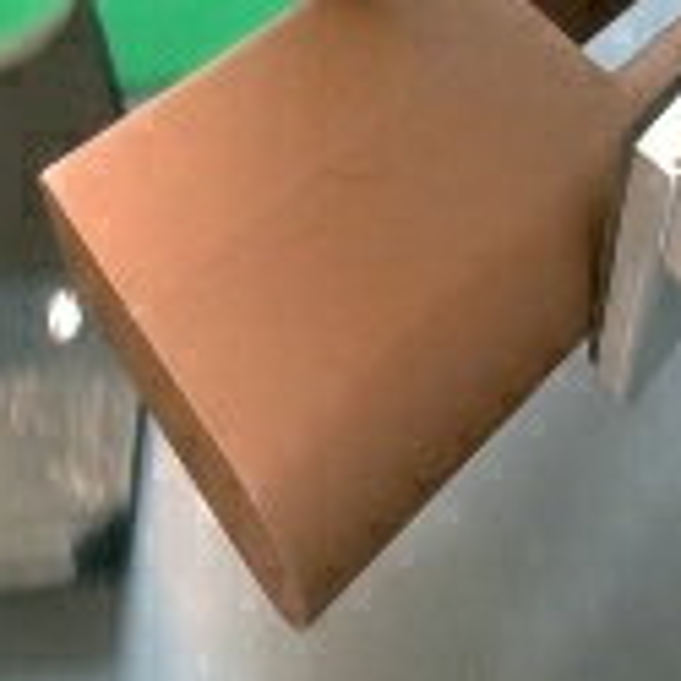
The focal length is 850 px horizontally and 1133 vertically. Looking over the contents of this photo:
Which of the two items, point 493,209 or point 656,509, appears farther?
point 656,509

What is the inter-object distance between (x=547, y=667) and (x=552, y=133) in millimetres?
109

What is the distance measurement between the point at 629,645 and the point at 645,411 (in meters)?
0.053

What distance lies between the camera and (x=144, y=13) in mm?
301

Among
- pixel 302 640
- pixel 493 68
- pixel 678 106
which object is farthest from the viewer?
pixel 302 640

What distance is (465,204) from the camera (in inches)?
4.97

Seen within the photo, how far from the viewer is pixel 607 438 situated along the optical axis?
0.227 m

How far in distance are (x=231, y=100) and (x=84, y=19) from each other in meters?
0.102

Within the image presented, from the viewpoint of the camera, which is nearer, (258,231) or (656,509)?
(258,231)

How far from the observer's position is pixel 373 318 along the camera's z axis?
0.118m

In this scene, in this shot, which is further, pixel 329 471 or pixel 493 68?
pixel 493 68

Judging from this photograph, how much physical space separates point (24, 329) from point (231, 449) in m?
0.169

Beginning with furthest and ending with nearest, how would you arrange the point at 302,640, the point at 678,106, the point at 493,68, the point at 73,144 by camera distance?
the point at 73,144 → the point at 302,640 → the point at 493,68 → the point at 678,106

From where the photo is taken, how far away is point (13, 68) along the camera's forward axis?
23.3 centimetres

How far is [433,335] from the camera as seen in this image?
0.383 ft

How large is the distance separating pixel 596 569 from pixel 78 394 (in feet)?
0.477

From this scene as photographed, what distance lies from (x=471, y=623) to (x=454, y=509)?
0.081 feet

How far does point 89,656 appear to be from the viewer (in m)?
0.216

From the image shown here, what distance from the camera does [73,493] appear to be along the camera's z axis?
0.230 metres

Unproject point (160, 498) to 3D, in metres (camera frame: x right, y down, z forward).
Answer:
(-0.047, 0.032, 0.235)

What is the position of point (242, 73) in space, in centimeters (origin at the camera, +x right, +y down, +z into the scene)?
(-1.6, -3.3, 14.3)

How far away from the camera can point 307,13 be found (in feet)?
0.489

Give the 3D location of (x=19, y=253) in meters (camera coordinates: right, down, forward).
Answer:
(-0.097, -0.020, 0.271)
